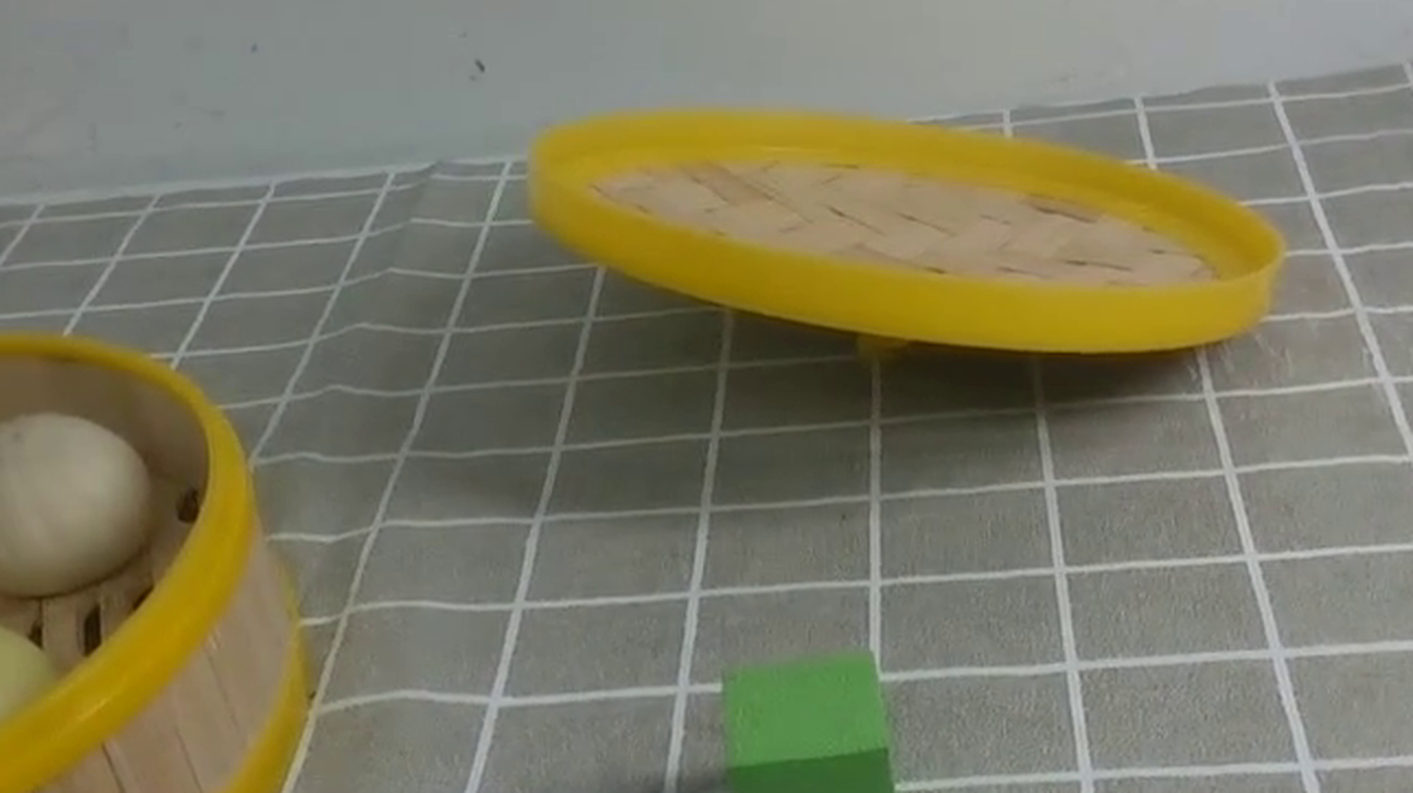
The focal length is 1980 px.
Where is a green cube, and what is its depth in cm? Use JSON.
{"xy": [809, 732], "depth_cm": 42.0}
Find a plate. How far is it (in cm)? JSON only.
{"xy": [848, 224], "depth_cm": 63.3}
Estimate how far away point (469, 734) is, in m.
0.487
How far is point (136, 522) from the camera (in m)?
0.513
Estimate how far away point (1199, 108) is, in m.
0.715
